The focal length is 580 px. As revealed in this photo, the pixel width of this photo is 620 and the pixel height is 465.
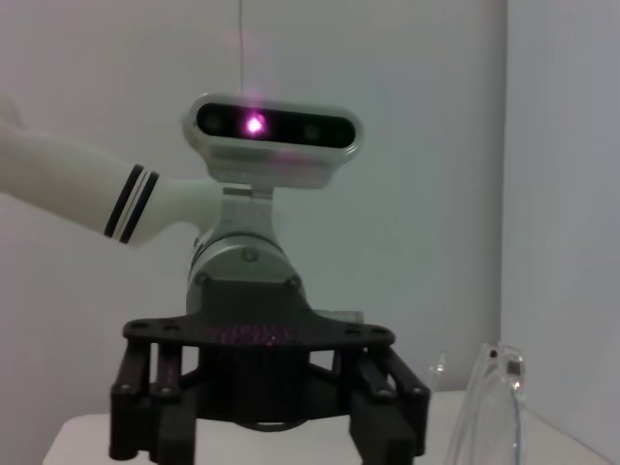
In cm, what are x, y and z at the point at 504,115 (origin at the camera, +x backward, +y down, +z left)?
(-82.4, -16.5, -26.2)

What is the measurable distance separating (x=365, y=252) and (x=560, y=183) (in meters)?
0.260

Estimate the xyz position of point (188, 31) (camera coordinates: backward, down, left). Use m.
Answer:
(-0.724, -0.248, 0.157)

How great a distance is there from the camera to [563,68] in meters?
0.713

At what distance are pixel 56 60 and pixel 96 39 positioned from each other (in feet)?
0.174

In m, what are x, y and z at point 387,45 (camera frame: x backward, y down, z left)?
(-0.773, -0.248, -0.094)

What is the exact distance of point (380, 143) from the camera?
2.593 ft

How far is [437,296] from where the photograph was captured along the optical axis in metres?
0.835

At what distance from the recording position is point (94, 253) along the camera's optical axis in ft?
2.437

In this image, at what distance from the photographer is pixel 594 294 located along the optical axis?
68.3 cm

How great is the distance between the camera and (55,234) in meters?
0.732

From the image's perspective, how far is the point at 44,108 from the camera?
2.318ft

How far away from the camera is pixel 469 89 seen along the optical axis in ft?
2.641

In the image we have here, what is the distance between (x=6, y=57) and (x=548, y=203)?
0.679 metres

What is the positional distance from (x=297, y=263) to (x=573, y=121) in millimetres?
381

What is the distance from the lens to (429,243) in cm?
82.4

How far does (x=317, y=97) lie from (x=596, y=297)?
41.6 centimetres

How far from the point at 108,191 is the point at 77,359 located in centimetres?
45.3
